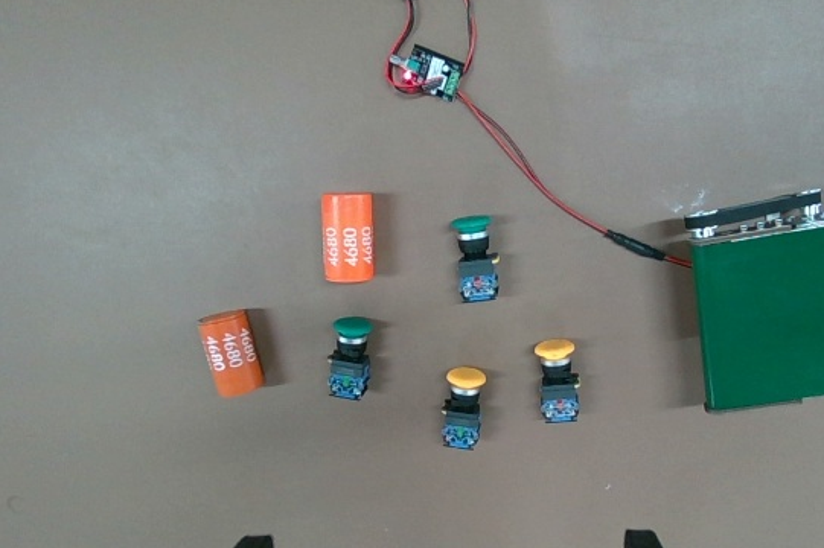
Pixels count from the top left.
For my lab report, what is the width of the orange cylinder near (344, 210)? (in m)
I'd put it at 0.044 m.
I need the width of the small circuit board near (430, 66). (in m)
The small circuit board near (430, 66): about 0.033 m.
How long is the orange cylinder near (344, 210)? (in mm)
Estimated 81 mm.
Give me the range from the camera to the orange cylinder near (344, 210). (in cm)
The orange cylinder near (344, 210) sits about 53.6 cm away.
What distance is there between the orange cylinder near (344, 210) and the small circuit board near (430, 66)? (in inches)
Around 5.9 in.
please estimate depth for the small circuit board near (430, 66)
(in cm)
It's roughly 52.7 cm from the lens.
